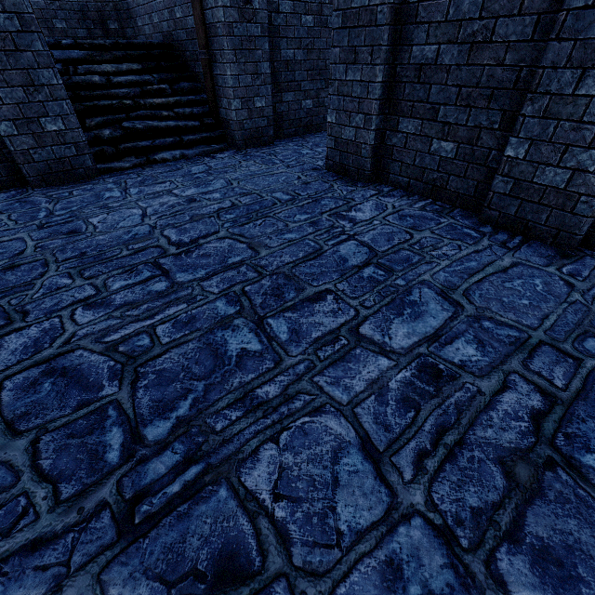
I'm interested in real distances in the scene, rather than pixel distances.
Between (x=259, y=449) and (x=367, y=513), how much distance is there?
592 millimetres

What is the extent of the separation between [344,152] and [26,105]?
4.67 metres

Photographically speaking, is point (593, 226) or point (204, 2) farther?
point (204, 2)

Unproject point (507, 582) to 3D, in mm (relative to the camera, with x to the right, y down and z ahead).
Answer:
(826, 1123, 1173)

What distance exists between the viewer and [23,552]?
4.13 feet

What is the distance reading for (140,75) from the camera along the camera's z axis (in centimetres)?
646

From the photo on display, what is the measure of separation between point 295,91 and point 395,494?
7.97 metres

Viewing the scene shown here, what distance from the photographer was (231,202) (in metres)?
4.22

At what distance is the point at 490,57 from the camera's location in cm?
310

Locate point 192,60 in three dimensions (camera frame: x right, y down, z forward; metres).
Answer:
(-2.40, -5.42, 6.81)

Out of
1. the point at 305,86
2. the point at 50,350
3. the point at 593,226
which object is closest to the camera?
the point at 50,350

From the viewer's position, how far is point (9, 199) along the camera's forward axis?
14.4 ft

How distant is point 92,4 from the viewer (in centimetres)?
853

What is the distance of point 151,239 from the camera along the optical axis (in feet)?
11.1

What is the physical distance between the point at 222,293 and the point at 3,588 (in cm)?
193

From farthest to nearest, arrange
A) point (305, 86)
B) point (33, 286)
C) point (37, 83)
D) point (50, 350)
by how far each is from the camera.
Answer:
point (305, 86)
point (37, 83)
point (33, 286)
point (50, 350)

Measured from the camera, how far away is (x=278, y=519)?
134 cm

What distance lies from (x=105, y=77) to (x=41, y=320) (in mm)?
6382

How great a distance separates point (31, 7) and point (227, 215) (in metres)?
3.70

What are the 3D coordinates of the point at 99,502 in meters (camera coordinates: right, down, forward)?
(-0.93, 0.96, 1.40)

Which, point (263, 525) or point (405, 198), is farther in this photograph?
point (405, 198)

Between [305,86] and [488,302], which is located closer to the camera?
[488,302]

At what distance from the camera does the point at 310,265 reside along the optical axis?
294 centimetres
